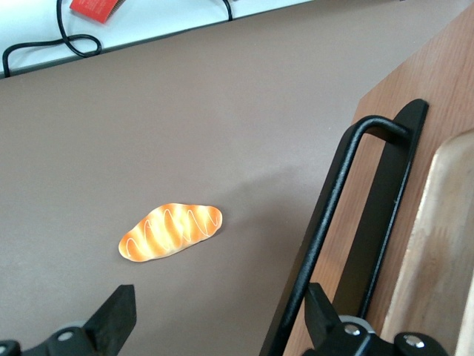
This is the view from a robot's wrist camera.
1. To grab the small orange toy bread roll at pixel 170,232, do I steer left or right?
Left
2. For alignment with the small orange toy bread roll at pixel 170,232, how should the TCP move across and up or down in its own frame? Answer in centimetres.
7.1 cm to the left, 4.1 cm down
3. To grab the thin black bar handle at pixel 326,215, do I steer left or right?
Right
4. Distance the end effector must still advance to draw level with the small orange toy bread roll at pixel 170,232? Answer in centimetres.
18.7 cm
